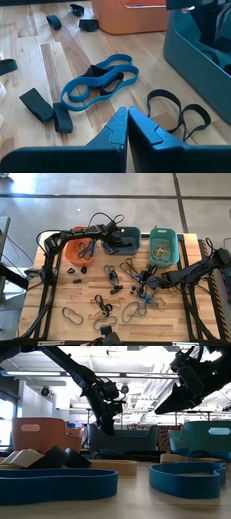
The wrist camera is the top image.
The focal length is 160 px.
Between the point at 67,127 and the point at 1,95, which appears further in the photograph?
the point at 1,95

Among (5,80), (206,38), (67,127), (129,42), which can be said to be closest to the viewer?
(67,127)

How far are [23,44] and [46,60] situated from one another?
8.1cm

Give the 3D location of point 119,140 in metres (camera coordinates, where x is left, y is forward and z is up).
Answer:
(-0.001, 0.061, -0.021)

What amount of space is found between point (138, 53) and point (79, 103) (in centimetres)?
18.6

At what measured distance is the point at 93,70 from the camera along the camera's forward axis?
260 millimetres

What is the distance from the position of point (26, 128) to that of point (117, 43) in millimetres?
261

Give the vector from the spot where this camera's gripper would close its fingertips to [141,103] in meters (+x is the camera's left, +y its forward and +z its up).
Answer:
(-0.034, 0.156, -0.010)

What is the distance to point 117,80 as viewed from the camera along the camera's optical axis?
287 mm

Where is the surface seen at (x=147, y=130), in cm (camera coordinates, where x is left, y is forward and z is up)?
(-1.4, 7.0, -2.0)

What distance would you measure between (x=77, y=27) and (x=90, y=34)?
44 mm

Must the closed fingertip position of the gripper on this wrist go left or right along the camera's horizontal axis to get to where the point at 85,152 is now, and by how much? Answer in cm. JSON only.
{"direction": "left", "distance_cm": 1.6}

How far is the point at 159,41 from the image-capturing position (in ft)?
1.310

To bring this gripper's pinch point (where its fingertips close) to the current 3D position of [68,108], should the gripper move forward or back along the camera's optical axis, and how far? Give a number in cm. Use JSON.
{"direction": "forward", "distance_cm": 11.9}

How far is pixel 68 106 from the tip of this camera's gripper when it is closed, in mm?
141

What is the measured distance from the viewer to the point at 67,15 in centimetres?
44.3

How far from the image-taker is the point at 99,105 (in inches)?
9.93

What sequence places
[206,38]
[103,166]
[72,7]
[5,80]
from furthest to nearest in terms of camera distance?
1. [72,7]
2. [206,38]
3. [5,80]
4. [103,166]

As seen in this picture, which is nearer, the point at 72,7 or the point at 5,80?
the point at 5,80

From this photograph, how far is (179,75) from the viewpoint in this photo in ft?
1.051

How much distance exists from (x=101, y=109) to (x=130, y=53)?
0.163 metres

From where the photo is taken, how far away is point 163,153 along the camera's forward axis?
0.048 meters

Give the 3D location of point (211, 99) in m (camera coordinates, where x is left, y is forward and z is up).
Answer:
(-0.162, 0.263, -0.022)

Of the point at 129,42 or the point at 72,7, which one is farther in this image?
the point at 72,7

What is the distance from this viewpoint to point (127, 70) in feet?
1.015

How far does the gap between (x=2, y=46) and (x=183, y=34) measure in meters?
0.409

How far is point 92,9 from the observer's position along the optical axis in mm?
480
